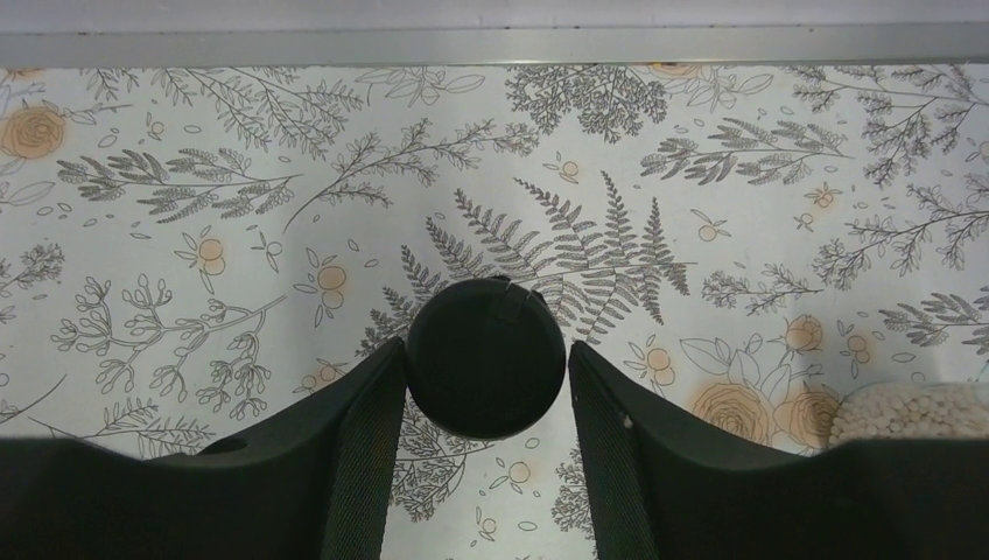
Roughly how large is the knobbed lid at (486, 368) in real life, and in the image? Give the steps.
Actual size: about 3.9 cm
Endpoints: (486, 279), (486, 439)
Apparent size = 439 - 279 = 160 px
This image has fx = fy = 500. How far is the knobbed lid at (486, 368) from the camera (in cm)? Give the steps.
Depth = focal length * actual size / apparent size = 500 * 3.9 / 160 = 12.2 cm
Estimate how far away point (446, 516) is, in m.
0.22
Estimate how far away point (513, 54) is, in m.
0.26
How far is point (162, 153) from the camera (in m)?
0.24
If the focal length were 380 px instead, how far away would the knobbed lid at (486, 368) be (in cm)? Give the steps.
Depth = focal length * actual size / apparent size = 380 * 3.9 / 160 = 9.3 cm
